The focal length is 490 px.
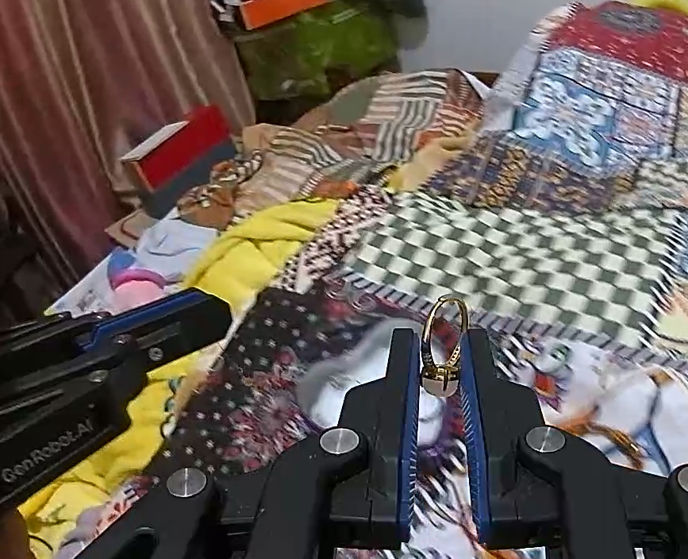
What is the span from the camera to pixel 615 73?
549 mm

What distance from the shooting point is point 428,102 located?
3.352 ft

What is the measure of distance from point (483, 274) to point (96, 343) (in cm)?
27.4

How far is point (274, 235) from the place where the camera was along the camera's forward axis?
0.56 m

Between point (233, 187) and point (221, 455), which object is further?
point (233, 187)

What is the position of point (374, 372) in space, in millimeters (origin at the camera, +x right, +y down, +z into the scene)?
(19, 61, 318)

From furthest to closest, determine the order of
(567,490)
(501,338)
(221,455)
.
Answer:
(221,455) → (501,338) → (567,490)

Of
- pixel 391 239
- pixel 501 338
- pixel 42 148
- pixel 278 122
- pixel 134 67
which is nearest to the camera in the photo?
pixel 501 338

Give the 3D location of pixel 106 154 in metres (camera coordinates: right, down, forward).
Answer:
(-0.877, -0.419, 1.593)

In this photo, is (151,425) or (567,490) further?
(151,425)

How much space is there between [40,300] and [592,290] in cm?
178.5

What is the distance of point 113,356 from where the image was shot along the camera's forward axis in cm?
14.7

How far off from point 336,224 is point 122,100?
1475mm

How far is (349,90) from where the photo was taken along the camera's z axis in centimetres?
121.4

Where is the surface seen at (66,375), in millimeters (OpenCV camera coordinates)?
(-89, 32, 135)

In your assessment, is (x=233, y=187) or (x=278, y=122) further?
(x=278, y=122)

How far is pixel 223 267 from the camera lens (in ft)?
1.82

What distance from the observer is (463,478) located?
25.9 centimetres

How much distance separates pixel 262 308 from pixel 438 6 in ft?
5.00

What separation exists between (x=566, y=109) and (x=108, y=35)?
1.62 metres

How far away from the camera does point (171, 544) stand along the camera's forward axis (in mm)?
60

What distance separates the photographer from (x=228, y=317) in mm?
193

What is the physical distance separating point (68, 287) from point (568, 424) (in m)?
1.79
